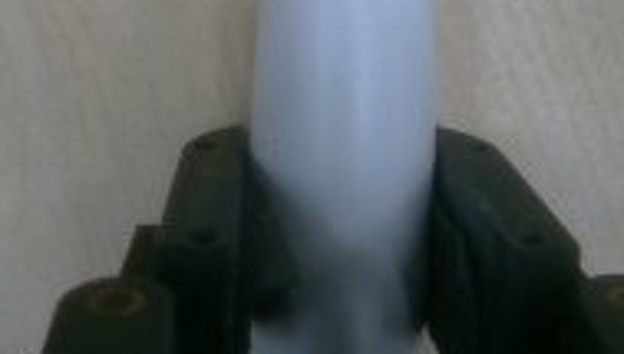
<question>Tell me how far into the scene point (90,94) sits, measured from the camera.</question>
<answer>4.2 inches</answer>
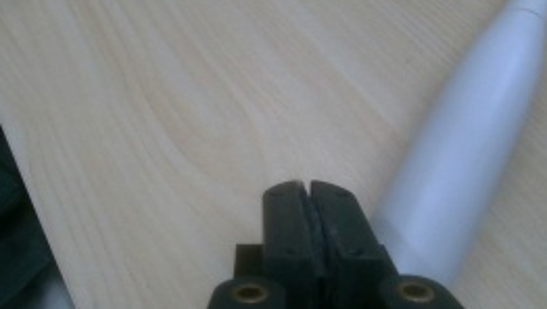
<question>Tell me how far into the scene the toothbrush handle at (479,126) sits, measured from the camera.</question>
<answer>5.4 inches</answer>
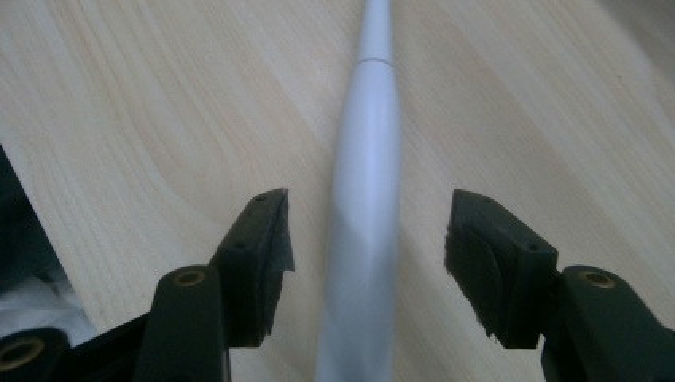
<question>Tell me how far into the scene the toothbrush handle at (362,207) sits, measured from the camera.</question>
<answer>4.9 inches</answer>
